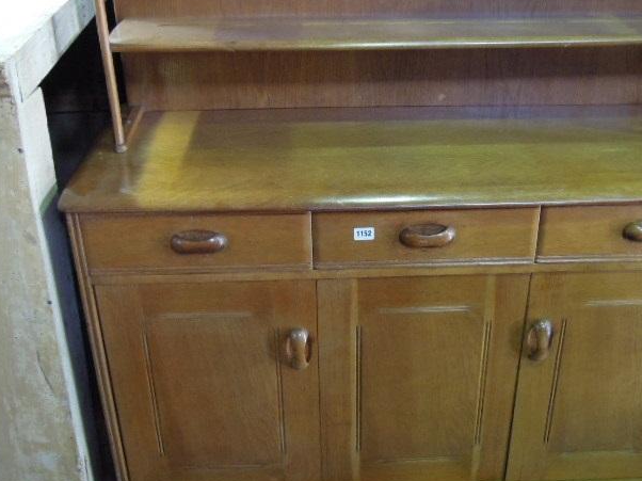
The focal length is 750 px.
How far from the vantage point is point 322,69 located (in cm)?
172

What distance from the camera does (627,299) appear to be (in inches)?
59.3

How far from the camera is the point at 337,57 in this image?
1.71 m

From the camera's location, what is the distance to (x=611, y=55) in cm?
171

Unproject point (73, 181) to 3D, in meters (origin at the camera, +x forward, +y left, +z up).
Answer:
(1.43, 0.47, 0.11)

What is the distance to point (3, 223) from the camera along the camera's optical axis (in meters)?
1.31

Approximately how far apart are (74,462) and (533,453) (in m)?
0.98

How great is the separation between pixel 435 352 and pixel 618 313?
38 cm

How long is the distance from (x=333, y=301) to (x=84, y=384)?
57 centimetres

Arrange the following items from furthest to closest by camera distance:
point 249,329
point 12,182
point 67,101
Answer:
point 67,101 > point 249,329 > point 12,182

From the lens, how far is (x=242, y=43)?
4.72 feet

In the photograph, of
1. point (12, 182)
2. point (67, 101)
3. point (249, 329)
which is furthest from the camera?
point (67, 101)

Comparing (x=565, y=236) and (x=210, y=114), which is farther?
(x=210, y=114)

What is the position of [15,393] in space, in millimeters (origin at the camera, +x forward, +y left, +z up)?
(1471, 581, -288)

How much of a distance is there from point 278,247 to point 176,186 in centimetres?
23

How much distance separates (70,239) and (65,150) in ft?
2.31

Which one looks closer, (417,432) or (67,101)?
(417,432)

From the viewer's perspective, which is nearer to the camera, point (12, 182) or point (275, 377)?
point (12, 182)

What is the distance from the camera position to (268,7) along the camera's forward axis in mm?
1655

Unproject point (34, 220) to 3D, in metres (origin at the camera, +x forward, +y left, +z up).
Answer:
(1.31, 0.49, 0.04)

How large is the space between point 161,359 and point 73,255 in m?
0.28

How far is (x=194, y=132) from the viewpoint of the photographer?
1.65m

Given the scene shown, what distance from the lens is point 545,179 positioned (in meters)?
1.44
